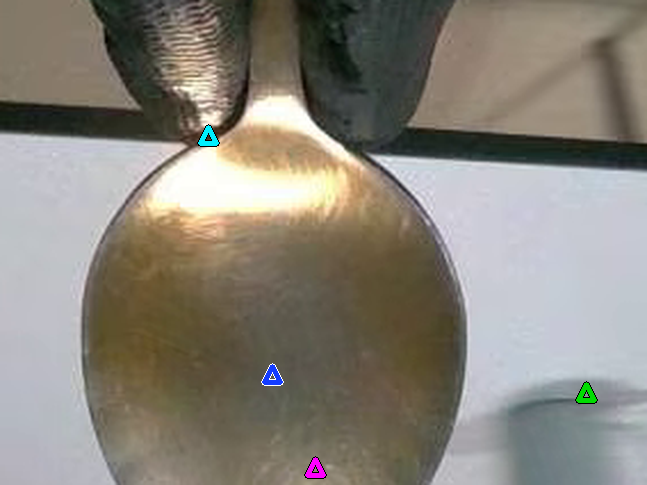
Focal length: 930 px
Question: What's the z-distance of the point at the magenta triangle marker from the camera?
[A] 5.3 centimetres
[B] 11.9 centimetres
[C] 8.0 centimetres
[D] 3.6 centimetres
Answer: B

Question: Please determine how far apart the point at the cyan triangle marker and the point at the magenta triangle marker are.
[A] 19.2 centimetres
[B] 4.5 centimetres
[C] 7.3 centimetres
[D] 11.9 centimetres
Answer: B

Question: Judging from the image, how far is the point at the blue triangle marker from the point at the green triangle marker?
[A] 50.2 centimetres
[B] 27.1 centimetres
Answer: A

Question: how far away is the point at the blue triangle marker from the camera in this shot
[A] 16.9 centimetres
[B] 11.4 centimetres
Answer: B

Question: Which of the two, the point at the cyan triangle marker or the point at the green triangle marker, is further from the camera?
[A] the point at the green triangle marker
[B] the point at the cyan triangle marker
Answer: A

